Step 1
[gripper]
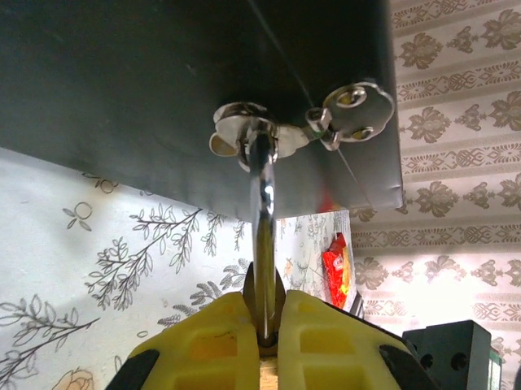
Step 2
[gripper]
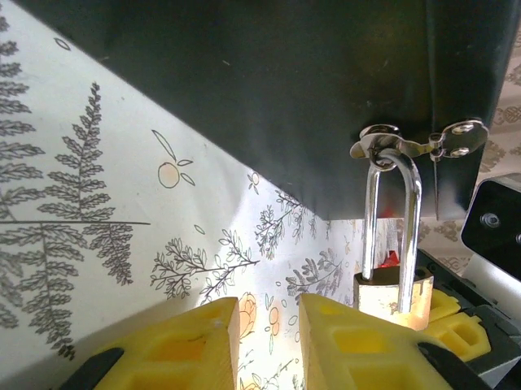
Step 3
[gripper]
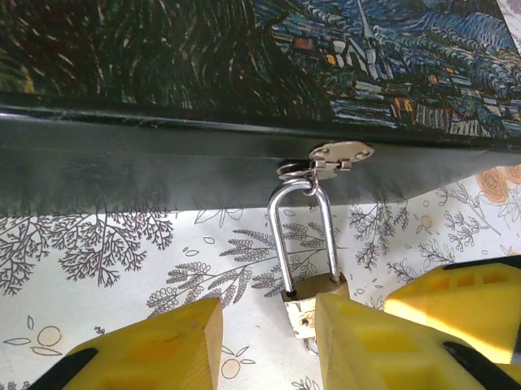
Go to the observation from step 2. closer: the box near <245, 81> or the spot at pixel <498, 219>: The box near <245, 81>.
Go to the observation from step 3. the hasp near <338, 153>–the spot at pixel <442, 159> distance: 5.3 cm.
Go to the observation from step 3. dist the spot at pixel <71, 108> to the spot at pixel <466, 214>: 26.1 cm.
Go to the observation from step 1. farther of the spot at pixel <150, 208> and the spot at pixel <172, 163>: The spot at pixel <150, 208>.
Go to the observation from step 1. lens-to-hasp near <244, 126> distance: 7.0 cm.
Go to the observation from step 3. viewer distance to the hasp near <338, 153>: 10.1 cm.
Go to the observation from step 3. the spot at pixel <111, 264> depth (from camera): 13.4 cm.
